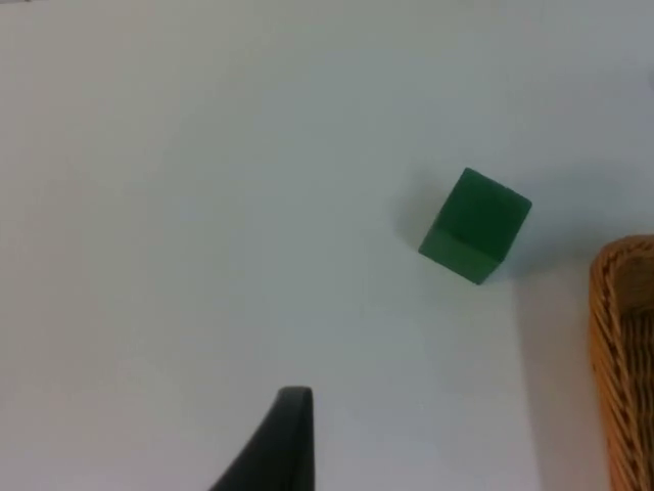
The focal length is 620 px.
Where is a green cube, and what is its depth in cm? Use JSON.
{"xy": [473, 232], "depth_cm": 39.1}
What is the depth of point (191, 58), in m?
0.482
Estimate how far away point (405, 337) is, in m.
0.415
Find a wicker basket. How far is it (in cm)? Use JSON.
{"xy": [620, 275], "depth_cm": 38.5}
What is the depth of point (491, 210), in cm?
39.5
